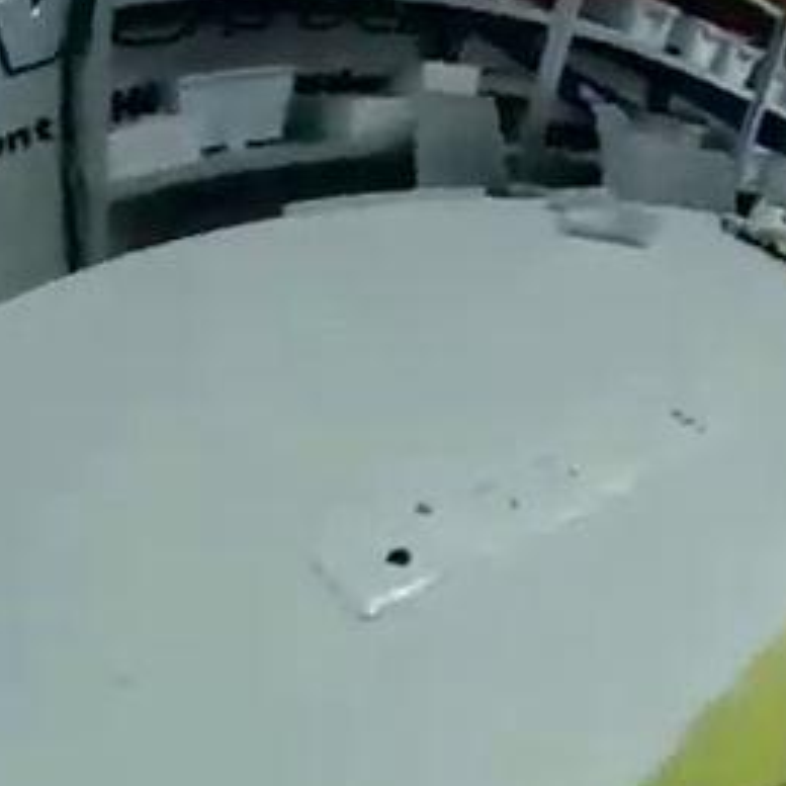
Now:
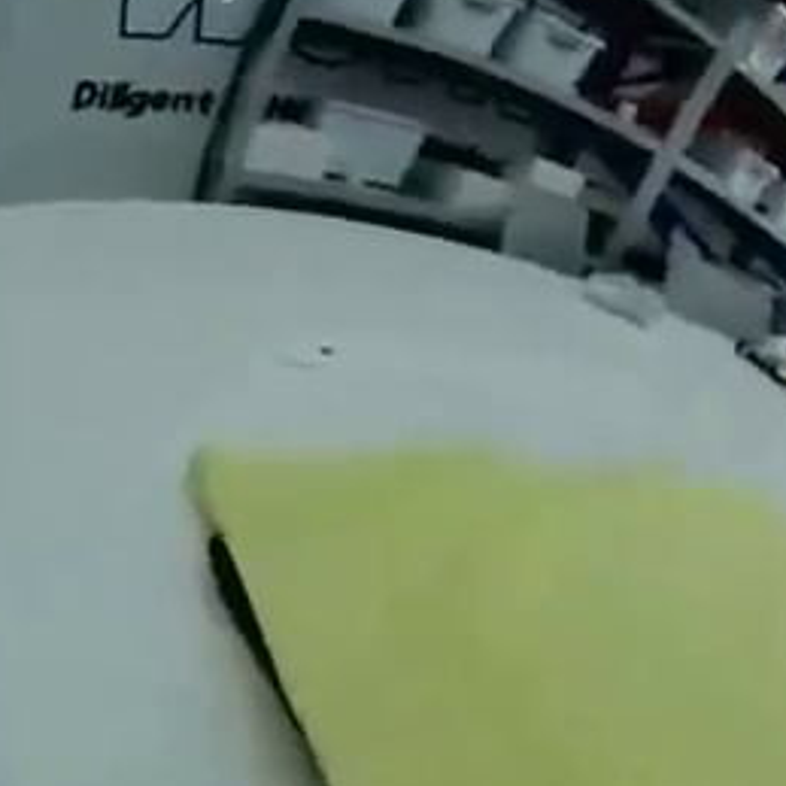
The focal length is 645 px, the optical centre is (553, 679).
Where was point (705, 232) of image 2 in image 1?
[614, 83]
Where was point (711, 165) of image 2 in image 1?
[608, 20]
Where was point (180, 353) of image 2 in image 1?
[199, 667]
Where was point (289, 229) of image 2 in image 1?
[203, 270]
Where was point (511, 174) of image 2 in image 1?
[402, 87]
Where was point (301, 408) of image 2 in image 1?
[431, 726]
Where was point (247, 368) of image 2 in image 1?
[308, 660]
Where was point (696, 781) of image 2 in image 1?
out of view
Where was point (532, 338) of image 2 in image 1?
[571, 349]
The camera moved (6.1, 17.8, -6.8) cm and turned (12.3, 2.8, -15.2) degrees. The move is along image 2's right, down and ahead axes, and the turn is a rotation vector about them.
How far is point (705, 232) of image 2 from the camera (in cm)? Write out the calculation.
In image 1: (614, 83)
Lens distortion: too large to triangulate
Estimated depth ≈ 293.9 cm
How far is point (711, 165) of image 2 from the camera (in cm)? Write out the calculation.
In image 1: (608, 20)
Lens distortion: too large to triangulate
Estimated depth ≈ 218.6 cm
